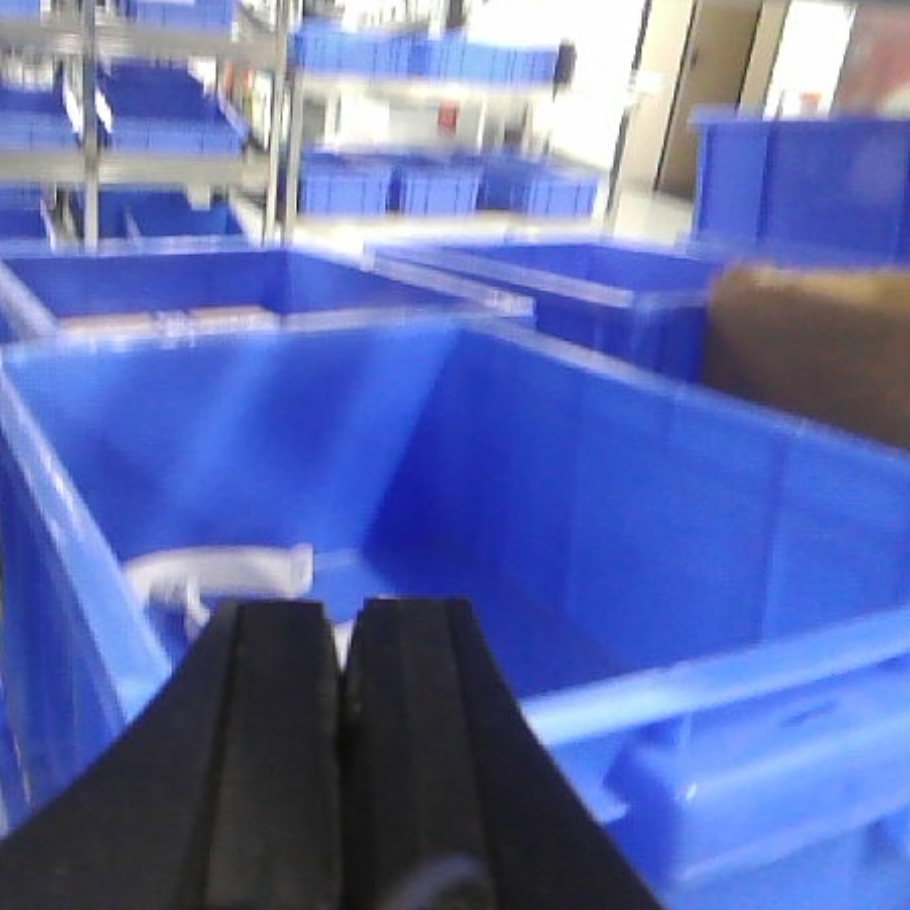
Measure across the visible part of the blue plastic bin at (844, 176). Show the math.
Actual size ≈ 13.7 cm
Edges: (842, 250), (846, 117)
Size in the image = √((846 - 842)² + (250 - 117)²) = 133 px
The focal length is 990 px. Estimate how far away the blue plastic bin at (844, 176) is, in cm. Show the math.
Depth = focal length · actual size / size in the image = 990 · 13.7 / 133 = 102.0 cm
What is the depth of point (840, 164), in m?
1.04
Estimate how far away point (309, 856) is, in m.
0.07
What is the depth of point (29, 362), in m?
0.56
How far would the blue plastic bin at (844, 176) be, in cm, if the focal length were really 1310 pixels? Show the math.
Depth = focal length · actual size / size in the image = 1310 · 13.7 / 133 = 134.9 cm
